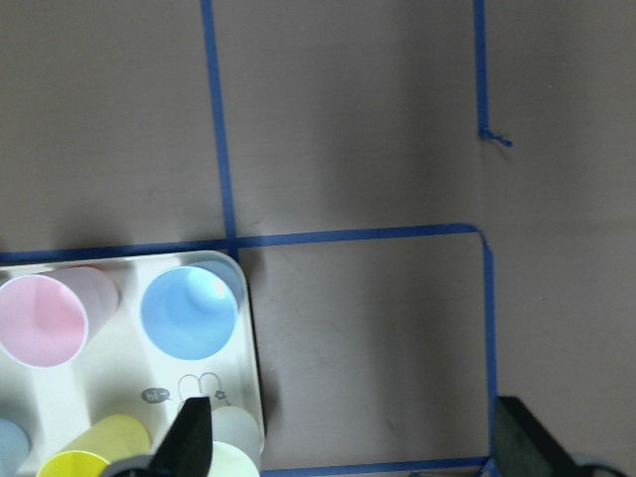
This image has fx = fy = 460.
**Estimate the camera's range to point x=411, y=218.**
Approximately 431 mm.

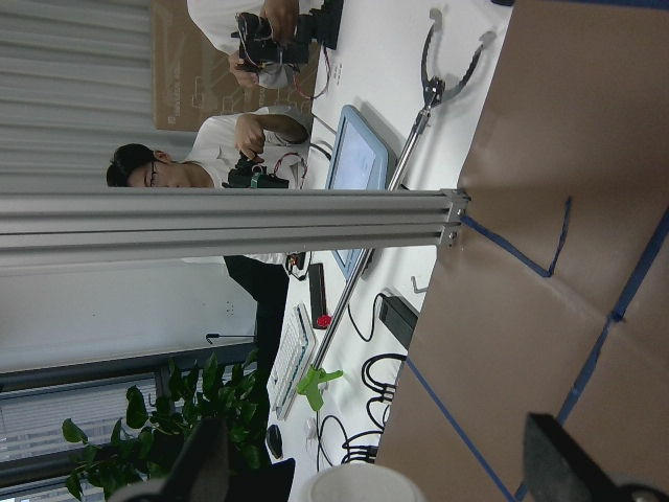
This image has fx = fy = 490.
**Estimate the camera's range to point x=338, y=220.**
Approximately 505 mm.

